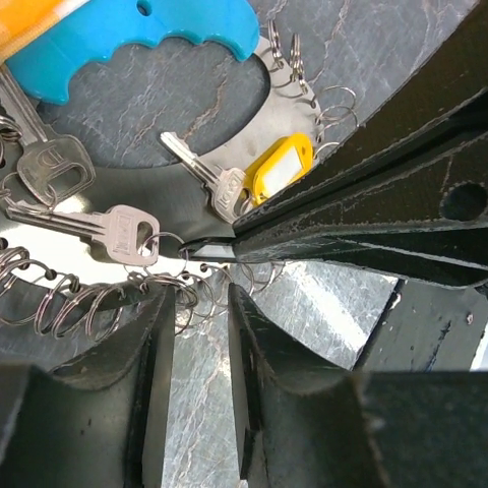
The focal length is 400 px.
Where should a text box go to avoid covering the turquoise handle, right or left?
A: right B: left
A: right
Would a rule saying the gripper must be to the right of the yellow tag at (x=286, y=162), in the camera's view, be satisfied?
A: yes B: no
B: no
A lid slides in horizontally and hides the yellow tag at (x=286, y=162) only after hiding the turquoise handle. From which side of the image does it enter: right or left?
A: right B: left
B: left
